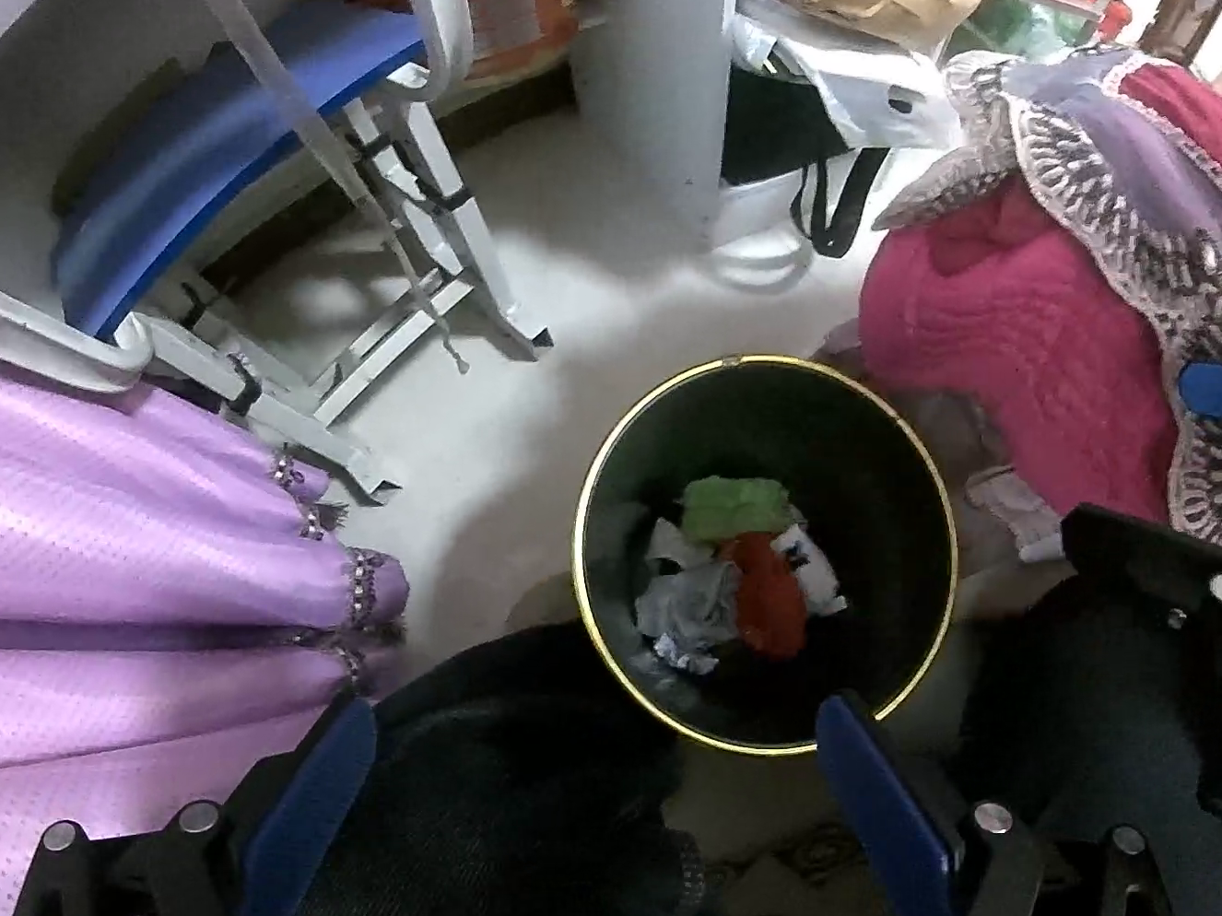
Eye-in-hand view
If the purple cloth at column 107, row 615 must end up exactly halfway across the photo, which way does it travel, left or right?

right

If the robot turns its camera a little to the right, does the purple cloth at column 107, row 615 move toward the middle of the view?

no

